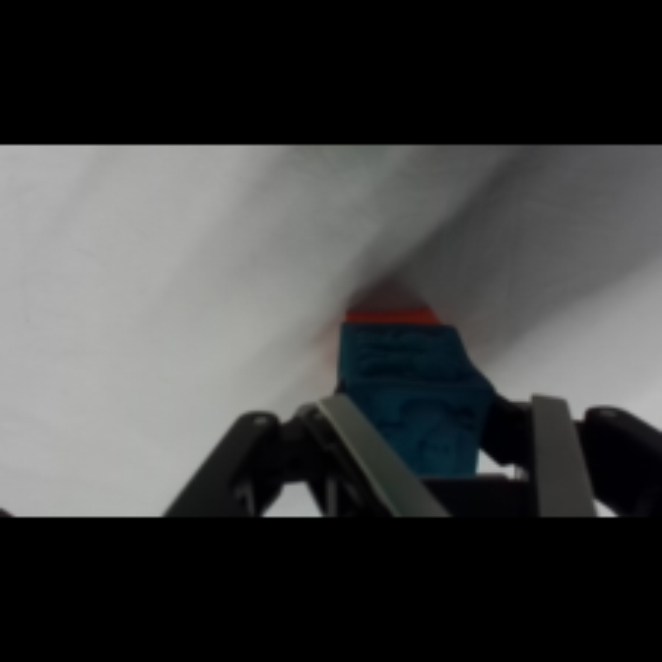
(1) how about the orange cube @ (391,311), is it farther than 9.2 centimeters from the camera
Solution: Yes.
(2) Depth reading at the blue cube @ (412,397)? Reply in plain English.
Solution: Estimated at 12.5 centimeters.
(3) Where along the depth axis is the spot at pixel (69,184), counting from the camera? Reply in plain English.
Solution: Maybe 20.8 centimeters.
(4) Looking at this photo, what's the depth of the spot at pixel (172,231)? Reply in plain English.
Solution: It's roughly 21.4 centimeters from the lens.
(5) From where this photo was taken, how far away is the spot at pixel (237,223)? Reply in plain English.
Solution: About 21.1 centimeters.
